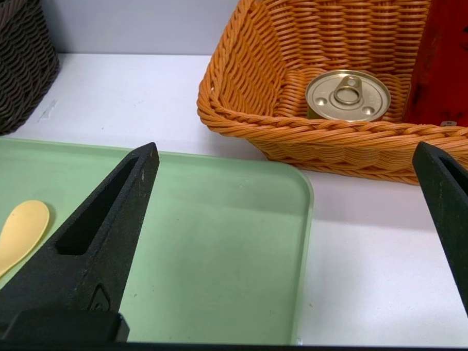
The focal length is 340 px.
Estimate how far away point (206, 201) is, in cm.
27.5
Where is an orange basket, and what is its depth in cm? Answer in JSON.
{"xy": [311, 27], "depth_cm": 32.9}
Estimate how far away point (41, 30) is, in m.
0.371
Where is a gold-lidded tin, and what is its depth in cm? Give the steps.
Position in the image: (348, 96)
Edges: (305, 92), (390, 98)
Span in the image = sqrt((390 - 305)^2 + (98 - 92)^2) = 85 px
True span ≈ 6.6 cm
Depth = focal length * true span / span in the image = 340 * 6.6 / 85 = 26.4 cm
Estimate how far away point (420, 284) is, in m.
0.223
